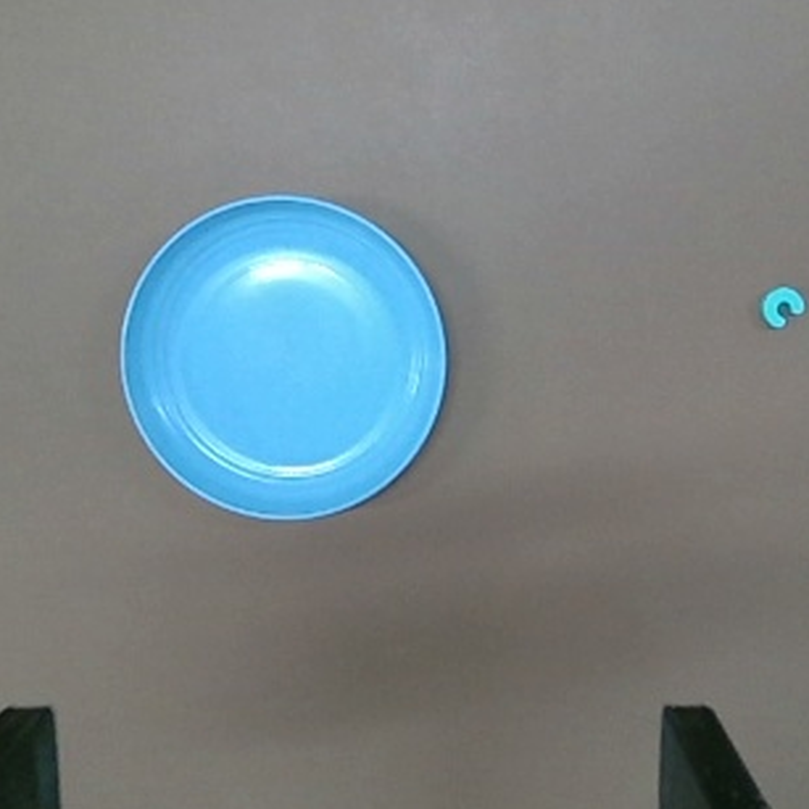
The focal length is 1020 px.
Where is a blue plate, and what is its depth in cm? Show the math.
Position in the image: (283, 357)
Edge pixels: (119, 358), (446, 358)
Size in the image = 446 - 119 = 327 px
Actual size ≈ 20.0 cm
Depth = focal length · actual size / size in the image = 1020 · 20.0 / 327 = 62.4 cm
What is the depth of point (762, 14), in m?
0.616
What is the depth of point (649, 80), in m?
0.622
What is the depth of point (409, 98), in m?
0.628
